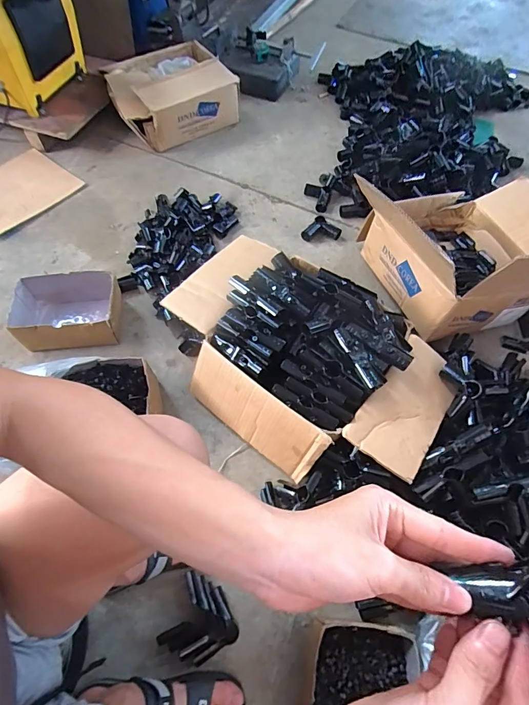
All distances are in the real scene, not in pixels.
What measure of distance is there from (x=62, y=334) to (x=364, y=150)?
3.227ft

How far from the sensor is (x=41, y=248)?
3.377 ft

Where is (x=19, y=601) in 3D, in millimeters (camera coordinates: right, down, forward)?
(-236, 240, 370)

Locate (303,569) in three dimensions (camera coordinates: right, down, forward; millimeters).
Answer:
(23, 127, 225)

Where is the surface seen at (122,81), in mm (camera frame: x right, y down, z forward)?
(-448, -855, 1210)

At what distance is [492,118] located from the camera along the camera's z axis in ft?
4.50

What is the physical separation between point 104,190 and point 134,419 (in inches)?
42.29

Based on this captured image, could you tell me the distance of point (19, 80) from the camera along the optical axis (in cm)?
111.3

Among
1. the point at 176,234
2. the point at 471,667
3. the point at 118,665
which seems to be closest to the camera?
the point at 471,667

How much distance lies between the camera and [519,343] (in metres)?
0.92

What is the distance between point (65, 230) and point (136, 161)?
13.34 inches

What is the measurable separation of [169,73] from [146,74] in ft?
0.36

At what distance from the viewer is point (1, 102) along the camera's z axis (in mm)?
1224

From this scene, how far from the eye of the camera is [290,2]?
5.594 ft

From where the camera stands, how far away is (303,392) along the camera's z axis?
68.7 centimetres

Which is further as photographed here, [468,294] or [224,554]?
[468,294]

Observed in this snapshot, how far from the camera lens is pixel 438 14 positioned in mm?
1839

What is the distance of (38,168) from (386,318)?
1.17m

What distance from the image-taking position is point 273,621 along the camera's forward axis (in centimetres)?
64.3

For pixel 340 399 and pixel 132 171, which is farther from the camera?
pixel 132 171

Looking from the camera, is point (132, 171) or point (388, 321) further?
point (132, 171)

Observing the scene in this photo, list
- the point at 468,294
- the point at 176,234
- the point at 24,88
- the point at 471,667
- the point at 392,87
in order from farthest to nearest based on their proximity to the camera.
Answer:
the point at 392,87 → the point at 24,88 → the point at 176,234 → the point at 468,294 → the point at 471,667

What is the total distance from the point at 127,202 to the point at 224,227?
0.31 meters
